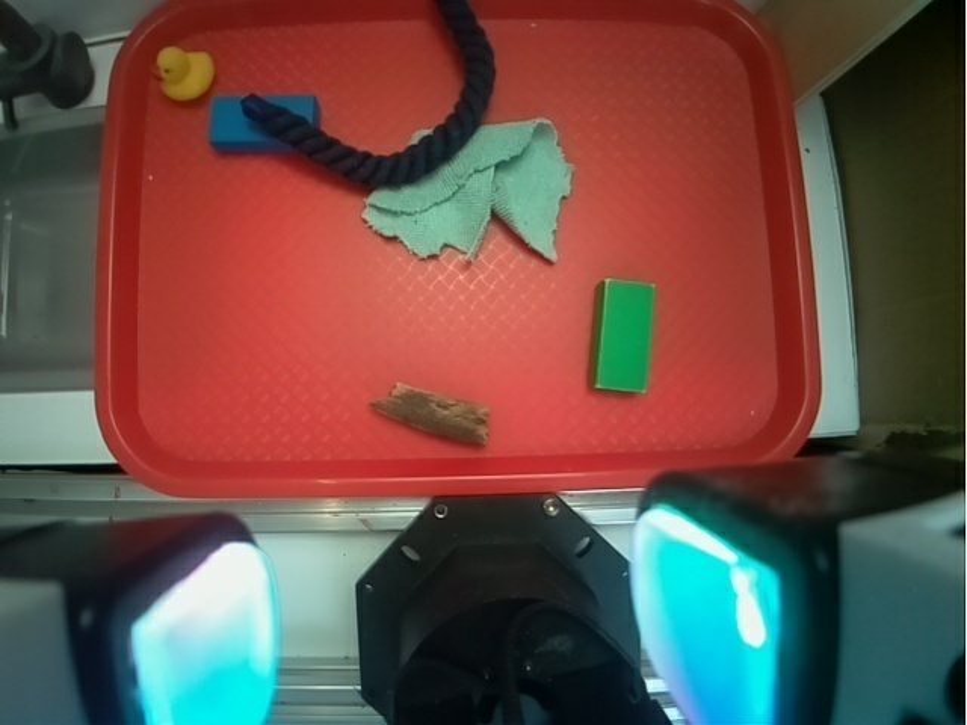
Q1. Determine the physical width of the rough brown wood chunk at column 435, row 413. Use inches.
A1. Something like 0.8 inches.

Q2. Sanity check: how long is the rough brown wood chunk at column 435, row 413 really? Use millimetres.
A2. It measures roughly 63 millimetres.

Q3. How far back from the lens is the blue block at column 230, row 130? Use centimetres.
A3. 27.7 centimetres, roughly.

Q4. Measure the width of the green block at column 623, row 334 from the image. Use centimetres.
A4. Probably around 3.3 centimetres.

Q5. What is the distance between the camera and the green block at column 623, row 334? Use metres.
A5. Close to 0.279 metres.

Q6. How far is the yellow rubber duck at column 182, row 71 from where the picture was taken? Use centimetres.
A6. The yellow rubber duck at column 182, row 71 sits about 27.1 centimetres away.

